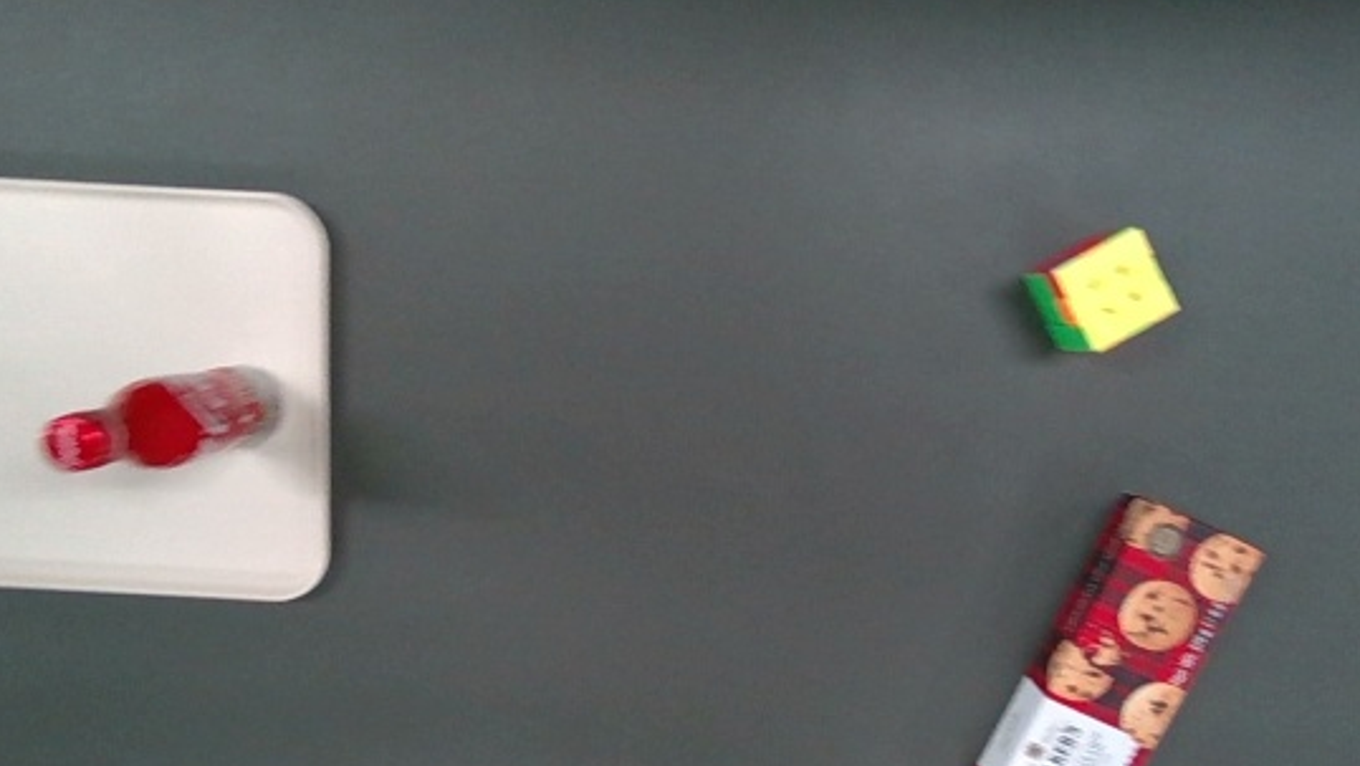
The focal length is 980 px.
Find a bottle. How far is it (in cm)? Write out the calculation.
Position in the image: (170, 420)
Edges: (154, 381), (167, 465)
Size in the image = √((167 - 154)² + (465 - 381)²) = 85 px
Physical size ≈ 4.8 cm
Distance = focal length × physical size / size in the image = 980 × 4.8 / 85 = 55.3 cm
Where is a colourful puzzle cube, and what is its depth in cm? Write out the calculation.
Position in the image: (1103, 294)
Edges: (1080, 249), (1124, 337)
Size in the image = √((1124 - 1080)² + (337 - 249)²) = 98 px
Physical size ≈ 6.0 cm
Distance = focal length × physical size / size in the image = 980 × 6.0 / 98 = 60.0 cm
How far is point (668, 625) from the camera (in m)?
0.671
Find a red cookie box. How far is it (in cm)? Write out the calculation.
Position in the image: (1103, 693)
Edges: (1050, 642), (1176, 711)
Size in the image = √((1176 - 1050)² + (711 - 642)²) = 144 px
Physical size ≈ 9.5 cm
Distance = focal length × physical size / size in the image = 980 × 9.5 / 144 = 64.7 cm
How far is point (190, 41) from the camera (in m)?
0.603
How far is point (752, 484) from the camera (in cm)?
65.5
